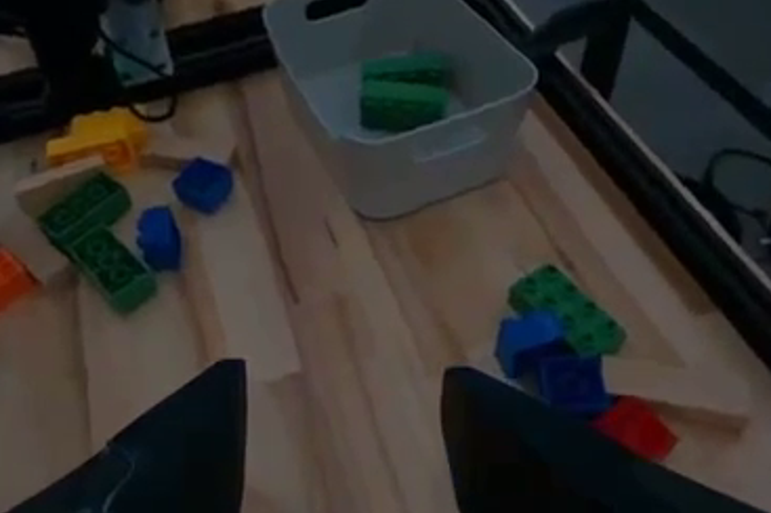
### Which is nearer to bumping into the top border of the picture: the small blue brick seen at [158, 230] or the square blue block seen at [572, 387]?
the small blue brick

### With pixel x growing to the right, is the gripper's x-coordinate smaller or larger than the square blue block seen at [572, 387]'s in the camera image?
smaller

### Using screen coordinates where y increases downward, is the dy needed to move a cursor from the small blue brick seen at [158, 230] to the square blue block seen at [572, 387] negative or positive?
positive

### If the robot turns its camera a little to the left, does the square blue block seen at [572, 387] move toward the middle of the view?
no

